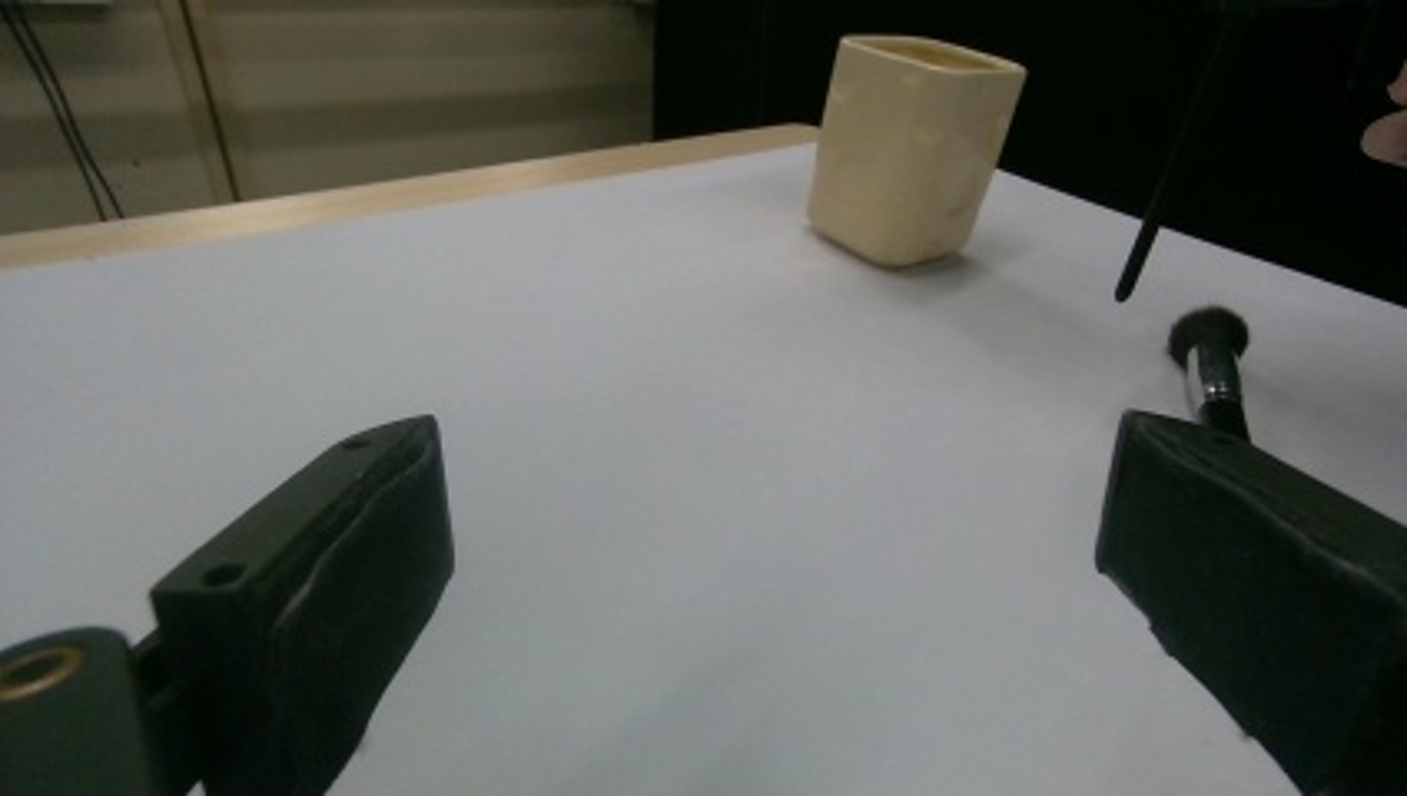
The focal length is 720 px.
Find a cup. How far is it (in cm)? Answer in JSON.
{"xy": [920, 104], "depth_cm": 35.5}
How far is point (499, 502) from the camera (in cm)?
22.9
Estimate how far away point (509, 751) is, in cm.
16.6
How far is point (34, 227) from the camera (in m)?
1.12
